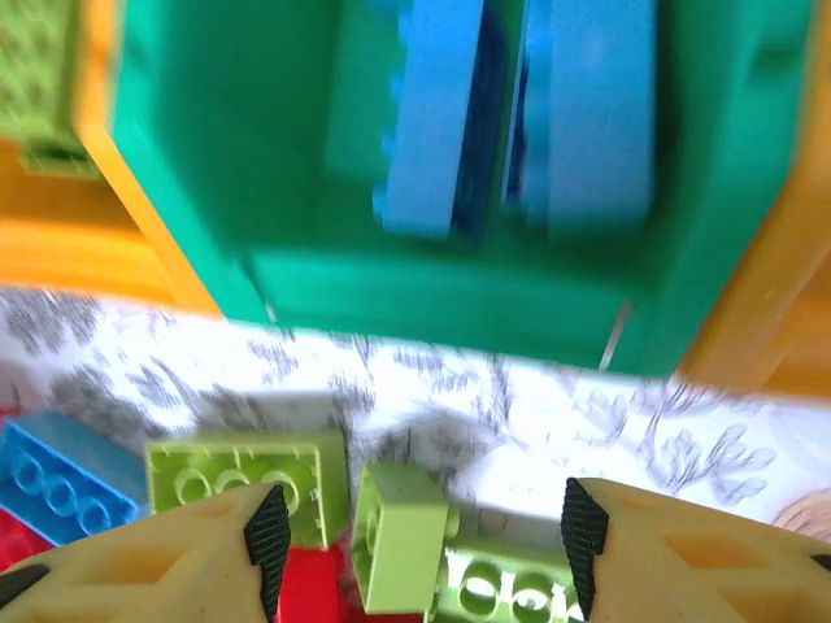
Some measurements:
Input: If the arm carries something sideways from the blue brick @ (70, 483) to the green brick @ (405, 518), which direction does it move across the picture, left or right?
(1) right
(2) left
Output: (1)
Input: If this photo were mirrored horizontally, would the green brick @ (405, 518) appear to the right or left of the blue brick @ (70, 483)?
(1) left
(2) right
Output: (1)
